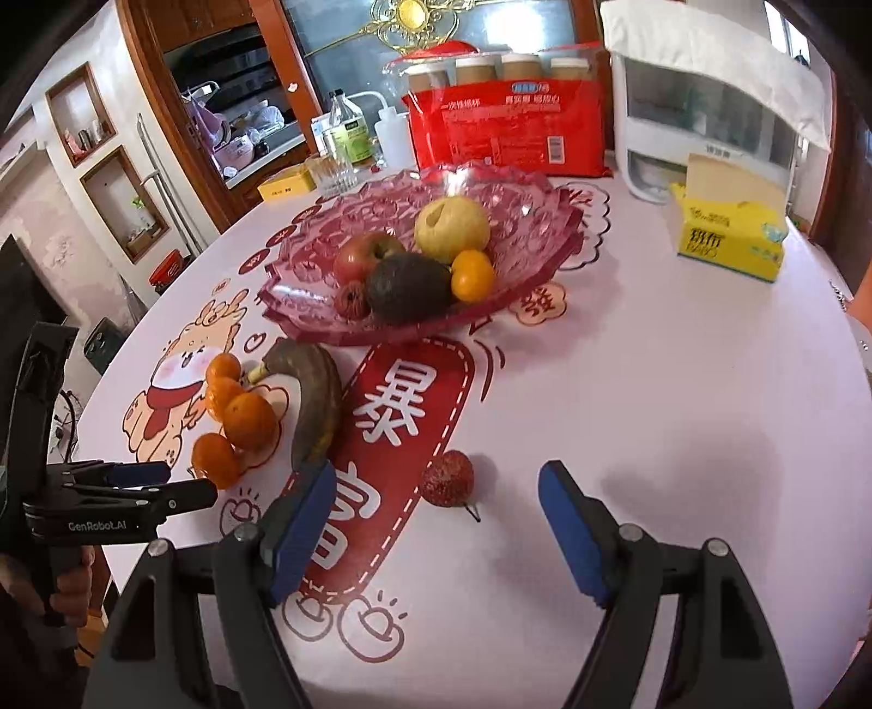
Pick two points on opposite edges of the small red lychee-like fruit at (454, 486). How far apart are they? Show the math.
Real size ≈ 3.1 cm
Opposite edges: (447, 508), (466, 455)
Size in pixels = √((466 - 447)² + (508 - 455)²) = 56 px
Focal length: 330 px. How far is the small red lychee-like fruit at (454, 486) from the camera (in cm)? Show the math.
Distance = focal length × real size / size in pixels = 330 × 3.1 / 56 = 18.3 cm
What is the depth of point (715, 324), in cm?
20.8
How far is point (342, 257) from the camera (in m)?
0.27
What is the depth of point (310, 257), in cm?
30.1
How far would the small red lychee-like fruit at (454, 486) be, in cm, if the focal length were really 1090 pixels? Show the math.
Distance = focal length × real size / size in pixels = 1090 × 3.1 / 56 = 60.3 cm
